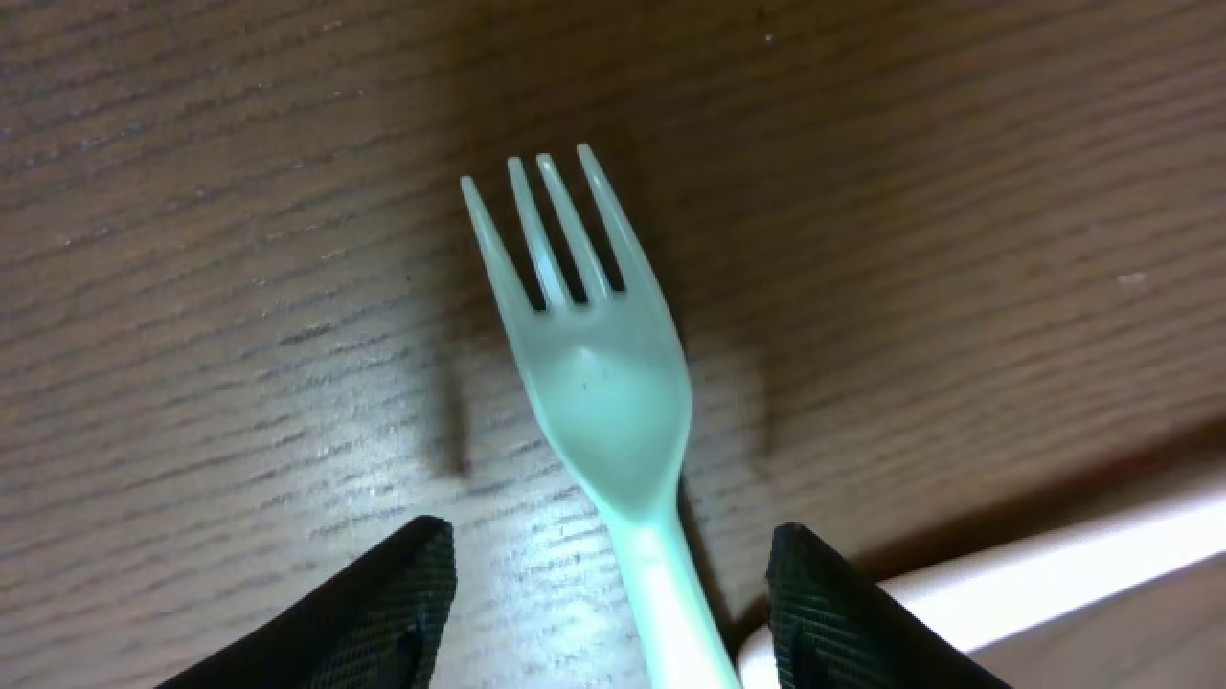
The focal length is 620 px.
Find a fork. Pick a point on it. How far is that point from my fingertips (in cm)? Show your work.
Where the fingertips would meet: at (606, 570), depth ≈ 9.5 cm
Fork: at (598, 347), depth ≈ 9.9 cm
Ahead = object depth − fingertip depth = 9.9 − 9.5 = 0.4 cm
Right of the fingertips ≈ -0.1 cm
Down from the fingertips ≈ -3.4 cm
Total distance = √(ahead² + right² + down²) = √(0.4² + (-0.1)² + (-3.4)²) = 3.4 cm
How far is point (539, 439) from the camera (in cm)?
10.6
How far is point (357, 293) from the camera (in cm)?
9.7
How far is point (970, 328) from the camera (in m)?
0.103
